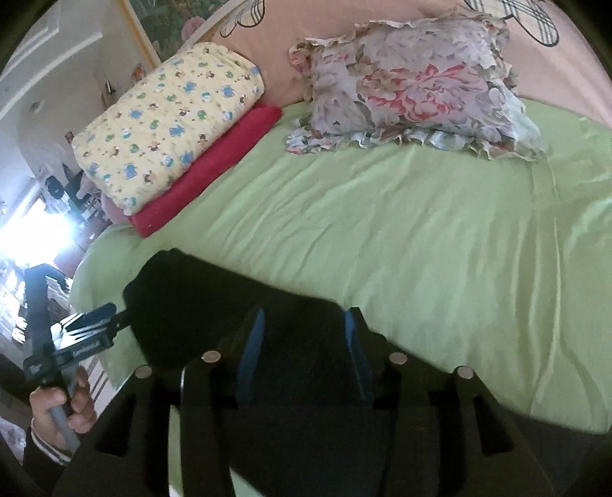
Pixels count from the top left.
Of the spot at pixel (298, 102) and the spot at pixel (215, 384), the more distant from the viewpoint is the spot at pixel (298, 102).
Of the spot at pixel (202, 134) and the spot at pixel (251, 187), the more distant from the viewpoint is the spot at pixel (202, 134).
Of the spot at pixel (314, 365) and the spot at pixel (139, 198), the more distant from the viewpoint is the spot at pixel (139, 198).
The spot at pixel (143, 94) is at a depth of 15.4 in.
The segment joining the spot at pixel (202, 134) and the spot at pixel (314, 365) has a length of 20.9 in.
